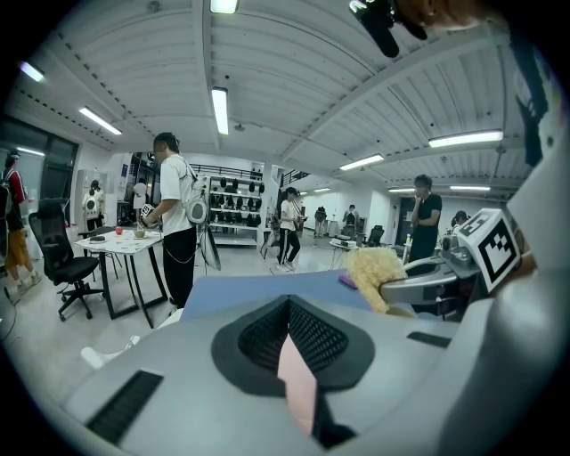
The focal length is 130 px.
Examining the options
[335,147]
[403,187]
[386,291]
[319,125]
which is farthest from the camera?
[403,187]

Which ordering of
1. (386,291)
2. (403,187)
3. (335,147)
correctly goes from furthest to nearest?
(403,187) > (335,147) > (386,291)

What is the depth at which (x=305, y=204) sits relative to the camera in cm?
520.5

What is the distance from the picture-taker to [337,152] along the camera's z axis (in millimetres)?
2902

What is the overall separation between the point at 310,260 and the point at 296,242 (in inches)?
28.33

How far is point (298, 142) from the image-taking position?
273.1 cm

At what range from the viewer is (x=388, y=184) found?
401.9 cm

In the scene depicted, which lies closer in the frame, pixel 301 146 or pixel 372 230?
pixel 301 146

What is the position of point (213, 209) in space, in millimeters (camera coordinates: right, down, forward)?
(-1733, -455, 3023)

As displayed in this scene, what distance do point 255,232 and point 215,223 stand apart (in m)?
1.16

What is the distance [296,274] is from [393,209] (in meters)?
5.72

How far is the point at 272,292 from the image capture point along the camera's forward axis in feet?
1.45

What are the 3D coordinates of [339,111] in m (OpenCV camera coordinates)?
(0.822, -1.746, 1.547)

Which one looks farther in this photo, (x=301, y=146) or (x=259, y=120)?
(x=301, y=146)

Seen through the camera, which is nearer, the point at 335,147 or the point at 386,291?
the point at 386,291

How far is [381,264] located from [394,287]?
0.121ft

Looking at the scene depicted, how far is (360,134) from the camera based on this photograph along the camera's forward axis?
84.21 inches

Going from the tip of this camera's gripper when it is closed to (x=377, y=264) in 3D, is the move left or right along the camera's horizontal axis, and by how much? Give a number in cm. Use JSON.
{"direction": "right", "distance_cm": 12.4}

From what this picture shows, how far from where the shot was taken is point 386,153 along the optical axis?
8.174ft

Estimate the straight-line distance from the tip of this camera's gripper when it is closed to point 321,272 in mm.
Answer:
597

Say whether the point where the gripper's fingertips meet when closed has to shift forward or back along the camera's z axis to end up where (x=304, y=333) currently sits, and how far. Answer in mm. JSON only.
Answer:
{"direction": "back", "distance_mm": 32}

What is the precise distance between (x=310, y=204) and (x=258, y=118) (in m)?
3.57

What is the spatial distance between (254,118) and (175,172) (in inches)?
90.36

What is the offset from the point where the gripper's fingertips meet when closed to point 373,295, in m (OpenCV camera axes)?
(0.121, 0.044, 0.053)

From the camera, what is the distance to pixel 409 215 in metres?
4.15

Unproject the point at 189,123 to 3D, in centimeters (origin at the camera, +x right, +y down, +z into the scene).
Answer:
(-205.2, -226.7, 207.8)

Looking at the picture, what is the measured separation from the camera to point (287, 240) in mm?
2530
